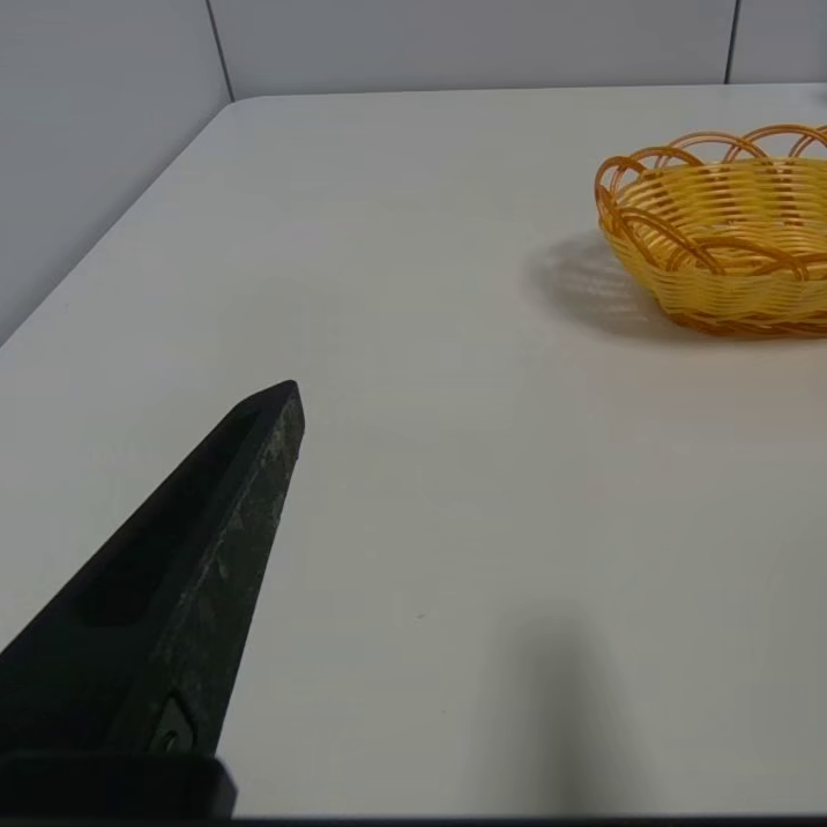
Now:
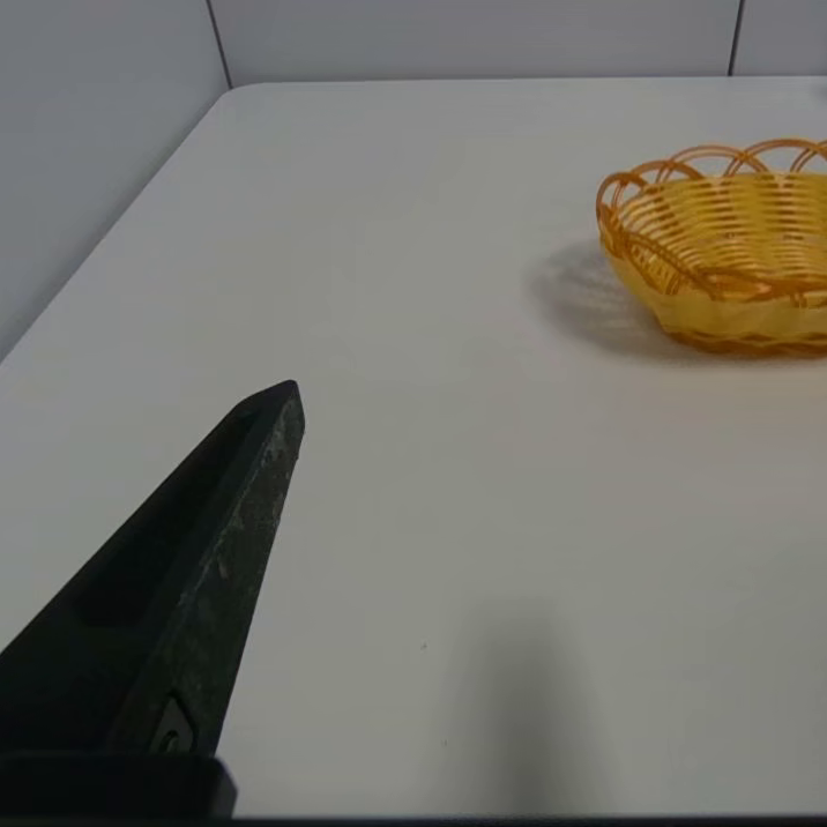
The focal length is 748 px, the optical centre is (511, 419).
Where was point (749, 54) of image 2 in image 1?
[744, 62]
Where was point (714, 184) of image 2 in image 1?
[713, 170]
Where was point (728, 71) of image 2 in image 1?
[724, 79]
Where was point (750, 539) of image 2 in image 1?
[758, 511]
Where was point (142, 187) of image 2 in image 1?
[143, 191]
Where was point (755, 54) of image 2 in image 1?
[751, 62]
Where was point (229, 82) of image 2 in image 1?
[231, 94]
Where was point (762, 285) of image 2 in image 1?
[763, 257]
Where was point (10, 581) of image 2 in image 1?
out of view
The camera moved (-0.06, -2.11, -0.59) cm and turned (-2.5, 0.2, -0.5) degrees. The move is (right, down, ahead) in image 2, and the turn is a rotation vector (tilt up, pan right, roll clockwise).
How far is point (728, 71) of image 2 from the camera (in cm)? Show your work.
Same point in image 1: (724, 79)
Lens distortion: small
Corrected for the turn = (724, 79) rotated by (2.5, -0.2, 0.5) degrees = (729, 41)
Disparity in y = 41 - 71 = -30 px
Pixels from centre = 41 - 419 = -378 px
Depth = (focal length · move down - pixels from centre · move ahead) / disparity = (748 · (-2.11) - (-378) · (-0.59)) / (-30) = (-1578.28 - 223.02) / (-30) = -1801.3 / (-30) = 60.0 cm
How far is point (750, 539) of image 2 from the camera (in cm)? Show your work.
Same point in image 1: (758, 511)
Lens distortion: small
Corrected for the turn = (758, 511) rotated by (2.5, -0.2, 0.5) degrees = (753, 480)
Disparity in y = 480 - 539 = -59 px
Pixels from centre = 480 - 419 = 61 px
Depth = (focal length · move down - pixels from centre · move ahead) / disparity = (748 · (-2.11) - 61 · (-0.59)) / (-59) = (-1578.28 - (-35.99)) / (-59) = -1542.29 / (-59) = 26.1 cm
